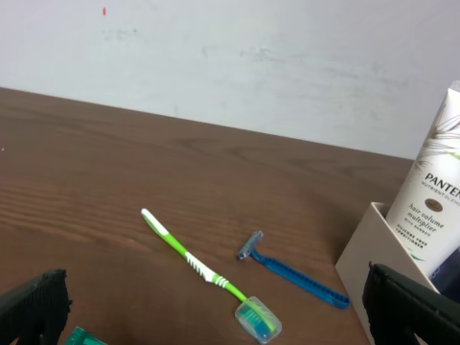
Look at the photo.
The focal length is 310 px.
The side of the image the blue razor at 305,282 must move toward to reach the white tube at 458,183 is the right.
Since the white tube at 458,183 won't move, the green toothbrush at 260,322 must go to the right in the image to meet it.
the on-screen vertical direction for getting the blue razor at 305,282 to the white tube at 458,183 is up
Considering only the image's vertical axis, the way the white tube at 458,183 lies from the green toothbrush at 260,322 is up.
